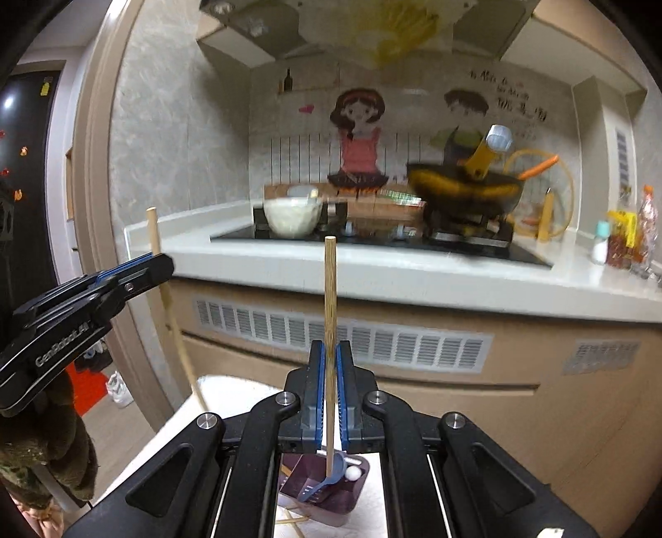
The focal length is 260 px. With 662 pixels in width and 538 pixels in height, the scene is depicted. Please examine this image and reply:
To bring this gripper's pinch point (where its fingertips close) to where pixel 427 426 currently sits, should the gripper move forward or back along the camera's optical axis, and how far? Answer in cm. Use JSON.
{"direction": "back", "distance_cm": 6.1}

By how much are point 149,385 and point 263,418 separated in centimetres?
74.5

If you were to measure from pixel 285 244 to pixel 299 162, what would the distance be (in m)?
0.61

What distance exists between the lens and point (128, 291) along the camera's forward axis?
0.11 meters

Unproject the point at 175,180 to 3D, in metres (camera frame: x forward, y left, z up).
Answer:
(0.603, 0.451, 0.291)

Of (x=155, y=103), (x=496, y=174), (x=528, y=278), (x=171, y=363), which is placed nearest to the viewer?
(x=528, y=278)

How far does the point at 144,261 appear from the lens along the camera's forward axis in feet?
0.41

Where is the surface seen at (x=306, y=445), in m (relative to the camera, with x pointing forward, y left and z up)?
(0.063, 0.007, -0.048)

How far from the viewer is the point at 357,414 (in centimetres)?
7.3

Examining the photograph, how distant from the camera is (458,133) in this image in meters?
0.69

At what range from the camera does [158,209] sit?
1.846 feet

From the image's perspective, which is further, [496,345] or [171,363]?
[171,363]

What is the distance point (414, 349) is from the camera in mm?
387

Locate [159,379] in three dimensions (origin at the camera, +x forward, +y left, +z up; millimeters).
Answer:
(599, 511, -297)

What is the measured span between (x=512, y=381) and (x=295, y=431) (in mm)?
467

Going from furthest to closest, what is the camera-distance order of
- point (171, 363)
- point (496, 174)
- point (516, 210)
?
point (516, 210), point (171, 363), point (496, 174)

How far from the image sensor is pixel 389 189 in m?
0.84

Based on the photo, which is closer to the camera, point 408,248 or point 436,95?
point 408,248

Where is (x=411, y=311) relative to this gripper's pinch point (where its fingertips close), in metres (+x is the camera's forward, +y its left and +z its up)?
(0.238, -0.121, -0.009)

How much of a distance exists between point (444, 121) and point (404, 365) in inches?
31.35

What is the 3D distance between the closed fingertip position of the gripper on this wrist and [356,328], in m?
0.28

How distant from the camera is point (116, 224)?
0.44 m

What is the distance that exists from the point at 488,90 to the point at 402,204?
58.0 cm

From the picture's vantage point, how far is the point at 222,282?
0.45m

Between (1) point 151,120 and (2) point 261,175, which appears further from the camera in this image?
(2) point 261,175

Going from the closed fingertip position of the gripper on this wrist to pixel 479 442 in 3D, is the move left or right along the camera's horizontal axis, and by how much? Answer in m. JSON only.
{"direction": "right", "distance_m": 0.041}

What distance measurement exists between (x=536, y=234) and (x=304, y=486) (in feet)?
3.05
